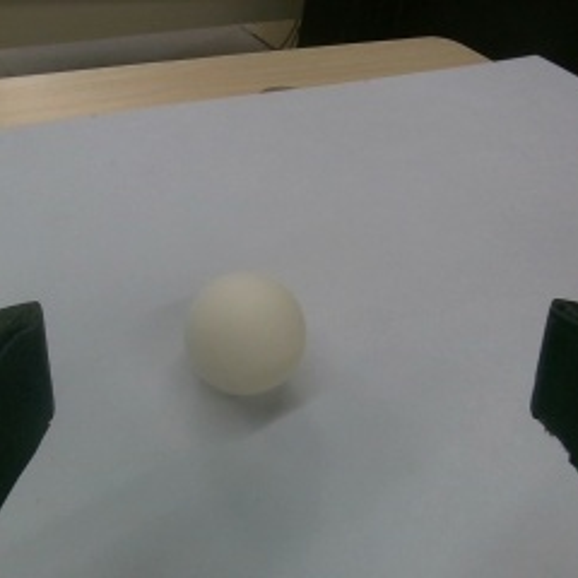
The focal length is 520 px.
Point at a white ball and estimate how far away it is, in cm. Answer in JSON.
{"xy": [246, 321], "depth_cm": 15.7}
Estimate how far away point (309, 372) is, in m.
0.190
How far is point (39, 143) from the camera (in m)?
0.265
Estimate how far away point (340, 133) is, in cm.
31.1
